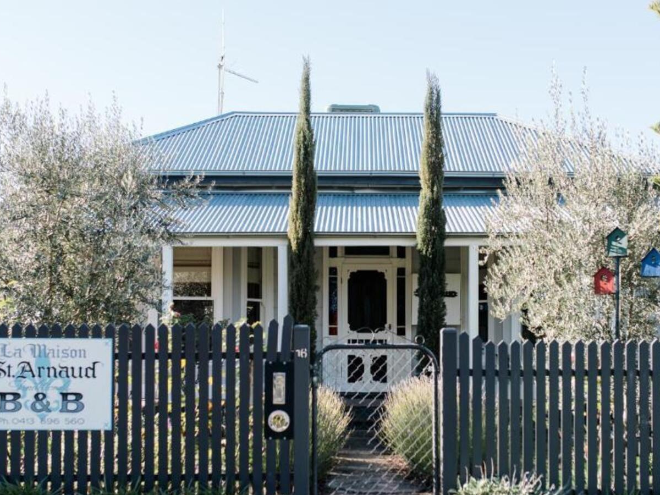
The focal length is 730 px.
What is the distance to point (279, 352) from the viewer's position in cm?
583

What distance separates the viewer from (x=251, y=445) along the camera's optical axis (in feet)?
19.6

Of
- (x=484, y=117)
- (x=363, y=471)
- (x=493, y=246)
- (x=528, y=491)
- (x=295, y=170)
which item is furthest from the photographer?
(x=484, y=117)

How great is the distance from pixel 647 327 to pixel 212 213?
7.60 m

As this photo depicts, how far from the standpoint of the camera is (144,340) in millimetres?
5911

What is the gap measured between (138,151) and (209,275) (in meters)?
5.19

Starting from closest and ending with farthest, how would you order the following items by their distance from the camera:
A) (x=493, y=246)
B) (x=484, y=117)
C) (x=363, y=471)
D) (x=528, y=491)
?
1. (x=528, y=491)
2. (x=363, y=471)
3. (x=493, y=246)
4. (x=484, y=117)

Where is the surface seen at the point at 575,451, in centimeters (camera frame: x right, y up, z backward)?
(196, -163, -577)

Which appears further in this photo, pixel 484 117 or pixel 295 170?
pixel 484 117

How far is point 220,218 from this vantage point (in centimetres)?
1274

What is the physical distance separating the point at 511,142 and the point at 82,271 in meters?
11.1

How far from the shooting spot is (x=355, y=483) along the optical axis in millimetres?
6769

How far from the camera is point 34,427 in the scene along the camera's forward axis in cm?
581

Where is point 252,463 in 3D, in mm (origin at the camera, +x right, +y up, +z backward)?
(-626, -1741, -5838)

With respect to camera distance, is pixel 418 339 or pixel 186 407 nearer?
pixel 186 407

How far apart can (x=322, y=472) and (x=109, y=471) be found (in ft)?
6.46

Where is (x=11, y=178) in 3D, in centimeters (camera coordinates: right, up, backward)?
(-331, 72, -756)

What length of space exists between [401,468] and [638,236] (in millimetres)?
3702

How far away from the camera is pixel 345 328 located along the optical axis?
14.1 metres

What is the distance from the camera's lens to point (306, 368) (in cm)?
577

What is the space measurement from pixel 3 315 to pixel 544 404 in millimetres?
5338

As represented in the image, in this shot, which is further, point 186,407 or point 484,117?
point 484,117

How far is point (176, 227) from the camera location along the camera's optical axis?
10.7 meters
